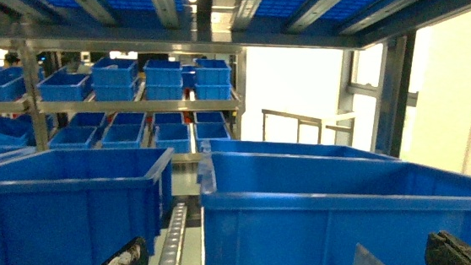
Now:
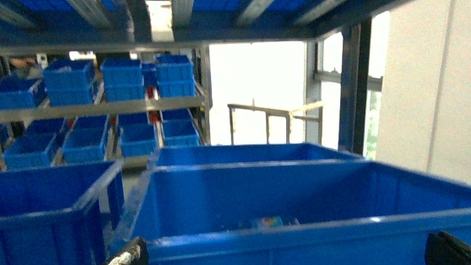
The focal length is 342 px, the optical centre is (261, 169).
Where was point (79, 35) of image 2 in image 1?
[151, 33]
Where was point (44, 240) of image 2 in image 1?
[119, 203]
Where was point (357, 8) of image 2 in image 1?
[404, 20]
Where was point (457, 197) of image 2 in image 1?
out of view
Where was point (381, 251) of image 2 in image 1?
[424, 226]
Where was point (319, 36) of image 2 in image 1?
[364, 46]
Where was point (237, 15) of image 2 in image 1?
[292, 21]
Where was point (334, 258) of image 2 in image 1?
[383, 226]
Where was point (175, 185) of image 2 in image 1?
[228, 168]
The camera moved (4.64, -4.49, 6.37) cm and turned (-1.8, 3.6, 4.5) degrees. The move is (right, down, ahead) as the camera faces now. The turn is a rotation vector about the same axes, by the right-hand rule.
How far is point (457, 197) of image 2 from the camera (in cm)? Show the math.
Same point in image 1: out of view, so can't triangulate
Estimated depth ~ 50.1 cm
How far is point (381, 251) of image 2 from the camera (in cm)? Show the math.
Same point in image 1: (424, 226)
Lens distortion: small
Without the rotation = (424, 226) rotated by (1.8, -3.6, -4.5) degrees = (401, 202)
Shift in y = 202 - 251 = -49 px
Pixels from centre = 202 - 169 = 33 px
Depth = (focal length * move down - pixels from centre * move ahead) / shift = (342 * (-4.49) - 33 * 6.37) / (-49) = (-1535.58 - 210.21) / (-49) = -1745.79 / (-49) = 35.6 cm
